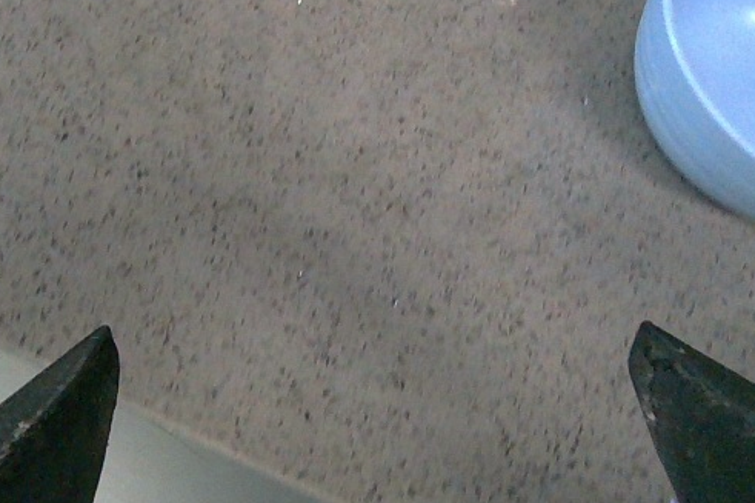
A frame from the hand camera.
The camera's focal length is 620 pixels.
Which way, and how far, should the hand shift sideways to be centered on the blue bowl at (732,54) (millimetres)? Number only. Positive means right.
+176
How far away along the pointing direction is the blue bowl from the gripper fingertips (millimetres)? Number only.
186
